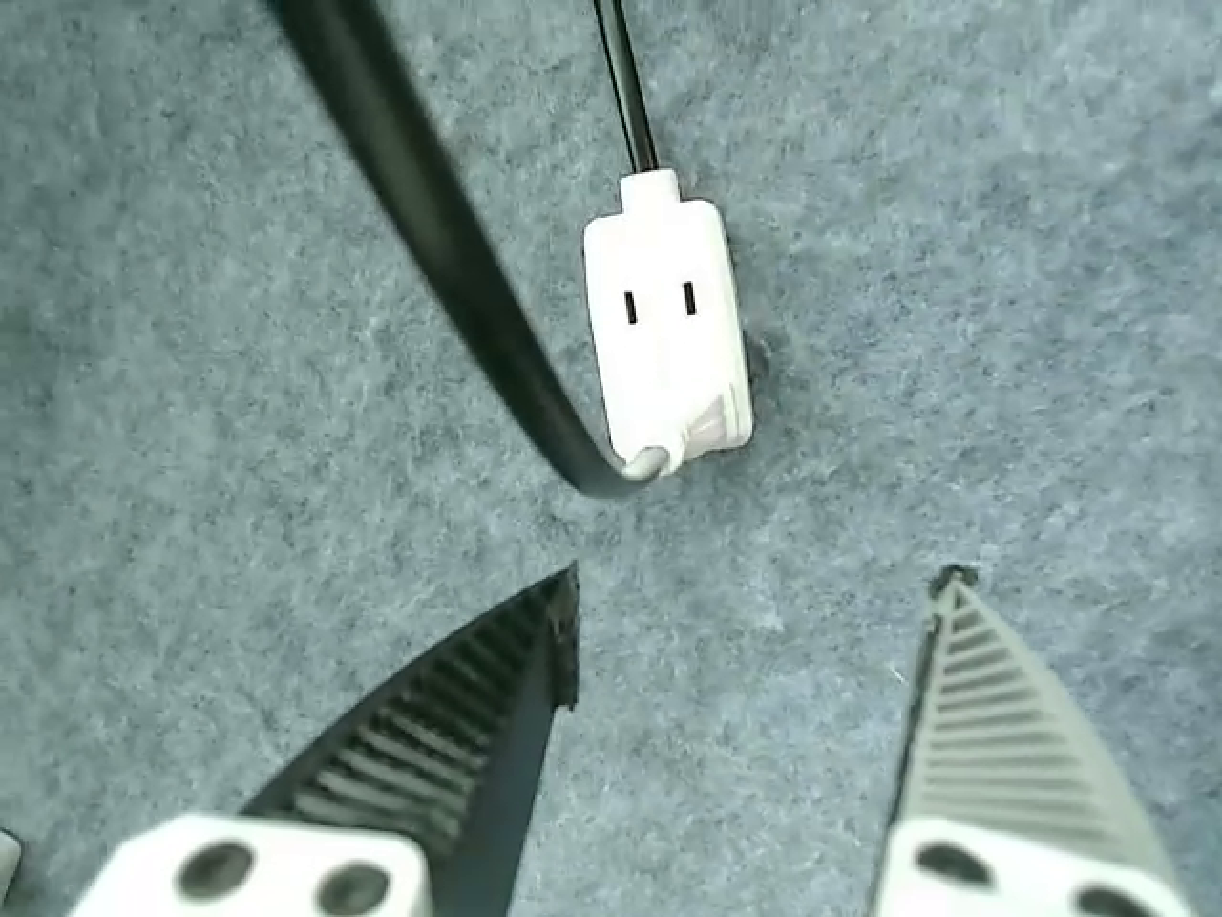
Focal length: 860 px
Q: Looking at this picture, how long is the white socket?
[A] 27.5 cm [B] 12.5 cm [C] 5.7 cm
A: [C]
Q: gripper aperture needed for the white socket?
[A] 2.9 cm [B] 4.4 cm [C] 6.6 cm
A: [A]
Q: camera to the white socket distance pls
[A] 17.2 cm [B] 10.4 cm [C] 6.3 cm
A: [A]
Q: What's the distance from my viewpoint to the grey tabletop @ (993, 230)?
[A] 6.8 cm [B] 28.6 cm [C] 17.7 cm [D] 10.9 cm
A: [C]
